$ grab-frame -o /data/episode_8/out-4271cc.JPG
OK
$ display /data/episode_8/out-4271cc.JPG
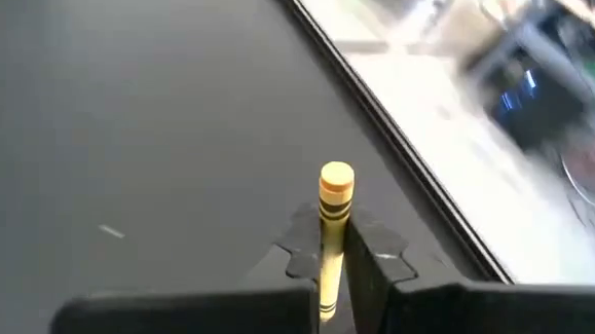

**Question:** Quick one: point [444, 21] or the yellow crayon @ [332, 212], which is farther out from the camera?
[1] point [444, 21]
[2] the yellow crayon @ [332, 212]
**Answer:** [1]

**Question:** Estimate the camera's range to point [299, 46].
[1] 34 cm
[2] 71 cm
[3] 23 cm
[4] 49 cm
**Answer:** [4]

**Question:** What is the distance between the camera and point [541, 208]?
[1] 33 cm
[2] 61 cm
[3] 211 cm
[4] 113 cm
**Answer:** [3]

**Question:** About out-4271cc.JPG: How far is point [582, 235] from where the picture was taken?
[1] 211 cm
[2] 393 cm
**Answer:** [1]

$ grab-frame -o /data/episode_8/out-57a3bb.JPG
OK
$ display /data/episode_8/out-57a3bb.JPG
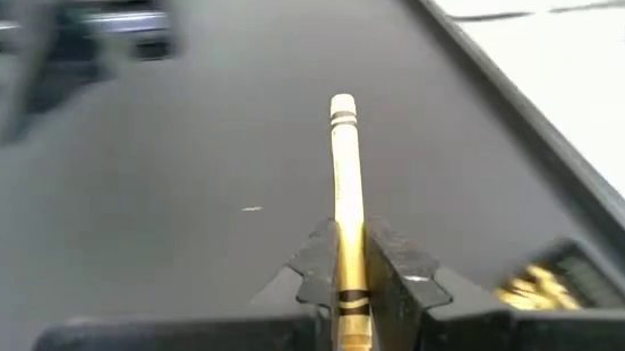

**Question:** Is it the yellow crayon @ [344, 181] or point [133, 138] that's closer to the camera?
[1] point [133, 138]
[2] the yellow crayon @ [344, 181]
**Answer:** [2]

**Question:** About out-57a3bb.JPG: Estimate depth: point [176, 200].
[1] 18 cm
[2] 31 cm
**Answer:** [2]

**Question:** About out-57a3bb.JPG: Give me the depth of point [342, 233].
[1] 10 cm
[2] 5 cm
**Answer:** [1]

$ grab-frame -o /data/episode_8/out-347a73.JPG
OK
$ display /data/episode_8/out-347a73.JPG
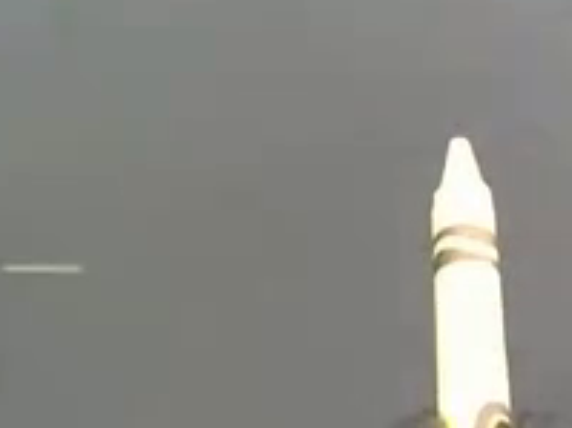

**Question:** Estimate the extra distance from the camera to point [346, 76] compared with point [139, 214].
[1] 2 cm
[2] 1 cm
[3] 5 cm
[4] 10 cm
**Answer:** [3]

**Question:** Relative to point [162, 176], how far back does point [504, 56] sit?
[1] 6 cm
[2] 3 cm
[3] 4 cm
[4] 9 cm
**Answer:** [1]

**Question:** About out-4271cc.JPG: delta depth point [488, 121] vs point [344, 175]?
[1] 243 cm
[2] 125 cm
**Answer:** [1]

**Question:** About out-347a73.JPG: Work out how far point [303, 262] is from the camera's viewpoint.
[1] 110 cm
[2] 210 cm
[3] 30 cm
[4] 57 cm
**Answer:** [3]

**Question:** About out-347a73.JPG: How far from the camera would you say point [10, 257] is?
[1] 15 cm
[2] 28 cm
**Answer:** [2]

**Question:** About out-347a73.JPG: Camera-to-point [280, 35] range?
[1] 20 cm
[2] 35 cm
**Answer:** [2]

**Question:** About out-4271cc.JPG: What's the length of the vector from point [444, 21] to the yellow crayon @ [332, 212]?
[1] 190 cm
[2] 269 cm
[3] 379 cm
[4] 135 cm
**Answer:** [3]

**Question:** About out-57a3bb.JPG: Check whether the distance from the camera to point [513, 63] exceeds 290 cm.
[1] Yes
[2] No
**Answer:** [2]

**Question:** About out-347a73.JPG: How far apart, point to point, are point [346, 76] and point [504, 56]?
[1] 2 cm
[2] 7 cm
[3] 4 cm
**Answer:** [2]

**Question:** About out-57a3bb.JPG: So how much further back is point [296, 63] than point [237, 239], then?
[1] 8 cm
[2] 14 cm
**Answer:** [2]

